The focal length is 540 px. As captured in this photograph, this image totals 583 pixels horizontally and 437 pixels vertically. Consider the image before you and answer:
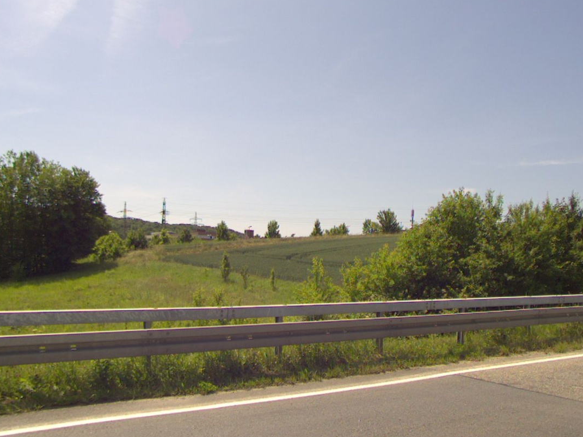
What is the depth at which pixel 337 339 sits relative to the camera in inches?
314

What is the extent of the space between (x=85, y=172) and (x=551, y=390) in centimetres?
7429

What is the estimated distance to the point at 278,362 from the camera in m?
7.63

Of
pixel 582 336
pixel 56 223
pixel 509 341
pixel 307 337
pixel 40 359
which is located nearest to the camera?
pixel 40 359

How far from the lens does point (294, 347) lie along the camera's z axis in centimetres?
779

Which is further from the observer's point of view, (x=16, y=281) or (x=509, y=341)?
(x=16, y=281)

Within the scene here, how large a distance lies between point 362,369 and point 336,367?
1.34 feet

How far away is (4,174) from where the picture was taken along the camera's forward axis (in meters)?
67.5

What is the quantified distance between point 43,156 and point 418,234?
61.3 metres

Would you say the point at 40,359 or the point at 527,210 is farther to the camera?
the point at 527,210

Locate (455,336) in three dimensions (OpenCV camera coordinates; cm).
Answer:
(300, 210, 997)

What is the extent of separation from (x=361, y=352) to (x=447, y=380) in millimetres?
1653

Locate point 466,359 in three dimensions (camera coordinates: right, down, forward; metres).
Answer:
(2.87, 2.25, 8.95)

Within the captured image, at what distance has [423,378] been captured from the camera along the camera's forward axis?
7.39 metres

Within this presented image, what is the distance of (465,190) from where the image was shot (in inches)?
1143

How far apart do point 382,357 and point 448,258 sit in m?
21.4

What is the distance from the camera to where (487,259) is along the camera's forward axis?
2627 centimetres

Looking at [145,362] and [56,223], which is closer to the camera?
[145,362]

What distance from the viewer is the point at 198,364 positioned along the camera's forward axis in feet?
22.9

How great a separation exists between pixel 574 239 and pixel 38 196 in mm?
59419

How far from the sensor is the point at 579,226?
30832 millimetres

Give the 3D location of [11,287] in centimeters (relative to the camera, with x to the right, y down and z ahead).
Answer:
(-3100, 726, 5666)

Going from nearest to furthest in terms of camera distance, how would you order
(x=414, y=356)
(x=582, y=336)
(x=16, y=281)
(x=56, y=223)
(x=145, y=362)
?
(x=145, y=362) → (x=414, y=356) → (x=582, y=336) → (x=16, y=281) → (x=56, y=223)
